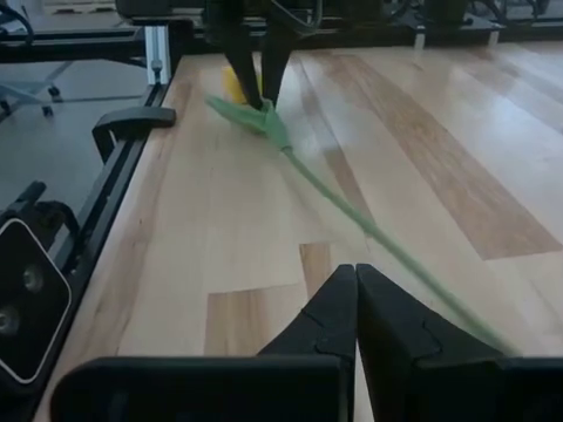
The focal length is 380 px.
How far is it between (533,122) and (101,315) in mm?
337

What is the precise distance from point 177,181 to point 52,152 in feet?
7.065

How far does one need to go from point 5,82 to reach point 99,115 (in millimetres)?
888

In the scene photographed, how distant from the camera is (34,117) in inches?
96.59

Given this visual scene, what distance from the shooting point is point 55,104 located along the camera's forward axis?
2.622 metres

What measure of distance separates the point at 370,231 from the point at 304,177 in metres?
0.064

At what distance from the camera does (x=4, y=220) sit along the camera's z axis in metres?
0.133

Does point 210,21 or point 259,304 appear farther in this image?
point 210,21

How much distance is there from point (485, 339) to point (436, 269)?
0.040 meters

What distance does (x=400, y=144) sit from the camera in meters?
0.277

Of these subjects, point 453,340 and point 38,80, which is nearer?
point 453,340

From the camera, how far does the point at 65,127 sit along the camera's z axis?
2330 millimetres

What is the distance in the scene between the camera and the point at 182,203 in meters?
0.228

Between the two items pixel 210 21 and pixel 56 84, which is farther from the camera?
pixel 56 84

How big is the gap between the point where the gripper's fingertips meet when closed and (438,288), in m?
0.076

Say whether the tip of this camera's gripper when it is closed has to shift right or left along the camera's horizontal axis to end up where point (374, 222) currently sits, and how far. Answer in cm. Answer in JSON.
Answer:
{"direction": "right", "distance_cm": 3.0}

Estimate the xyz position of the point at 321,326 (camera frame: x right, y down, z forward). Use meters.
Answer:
(0.007, 0.021, 0.068)

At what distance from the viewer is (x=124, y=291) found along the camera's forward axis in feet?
0.576

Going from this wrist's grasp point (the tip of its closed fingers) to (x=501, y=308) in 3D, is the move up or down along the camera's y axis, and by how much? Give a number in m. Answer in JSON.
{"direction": "down", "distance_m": 0.023}

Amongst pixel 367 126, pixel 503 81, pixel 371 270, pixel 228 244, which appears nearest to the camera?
pixel 371 270

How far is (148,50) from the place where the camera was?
0.410 meters

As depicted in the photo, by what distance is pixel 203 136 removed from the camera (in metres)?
0.301

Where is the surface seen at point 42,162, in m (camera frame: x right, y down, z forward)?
(-1.174, -0.240, 1.994)

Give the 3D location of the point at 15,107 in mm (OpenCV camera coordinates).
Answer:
(-1697, -666, 2604)

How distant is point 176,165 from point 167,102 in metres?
0.123

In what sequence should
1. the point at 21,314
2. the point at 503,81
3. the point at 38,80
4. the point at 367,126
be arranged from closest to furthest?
the point at 21,314
the point at 367,126
the point at 503,81
the point at 38,80

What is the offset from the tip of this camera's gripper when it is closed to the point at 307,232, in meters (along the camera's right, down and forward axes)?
(-0.007, -0.008, 0.094)
